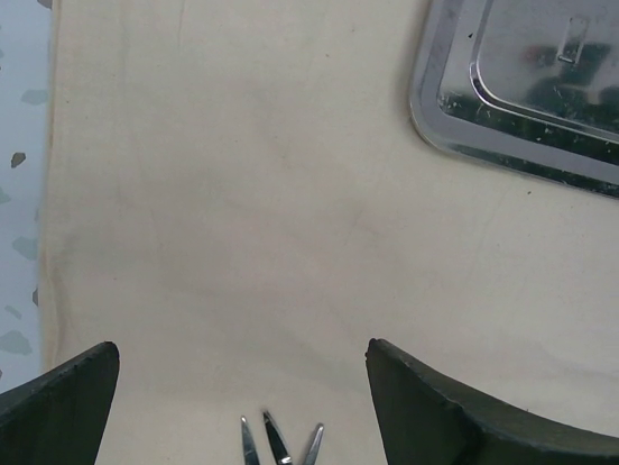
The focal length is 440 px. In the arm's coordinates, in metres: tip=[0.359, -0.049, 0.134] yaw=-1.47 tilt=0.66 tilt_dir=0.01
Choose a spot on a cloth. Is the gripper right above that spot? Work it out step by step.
Cloth: at (253, 216)
Spot straight below the gripper: (237, 278)
Error right in the picture ~ 0.010 m
Error up in the picture ~ 0.037 m
Picture right, in the arm's axes = (cos(yaw), sin(yaw)) = (cos(-1.47), sin(-1.47)) = (0.101, -0.995)
Picture up, in the arm's axes = (-sin(yaw), cos(yaw)) = (0.995, 0.101)
Move = error right * picture right + error up * picture up = 0.010 * (0.101, -0.995) + 0.037 * (0.995, 0.101) = (0.038, -0.006) m
Goal = tip + move = (0.359, -0.049) + (0.038, -0.006) = (0.397, -0.055) m
Distance to move = sqrt(0.038**2 + (-0.006)**2) = 0.038 m
Lined up (within 0.02 m)? 0.038 >= 0.02, so no
